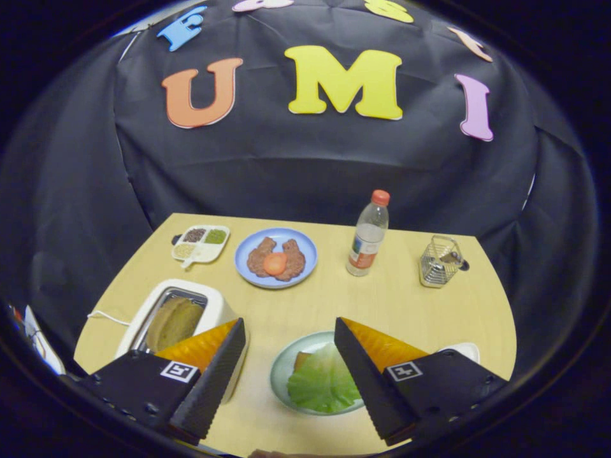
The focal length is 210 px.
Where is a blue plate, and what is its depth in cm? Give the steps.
Pixel: (279, 234)
Opposite edges: (235, 258), (316, 258)
Apparent size = 316 - 235 = 81 px
Actual size ~ 20.4 cm
Distance from the camera = focal length * actual size / apparent size = 210 * 20.4 / 81 = 52.9 cm
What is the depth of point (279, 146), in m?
0.601
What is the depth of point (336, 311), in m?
0.388
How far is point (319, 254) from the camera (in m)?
0.535
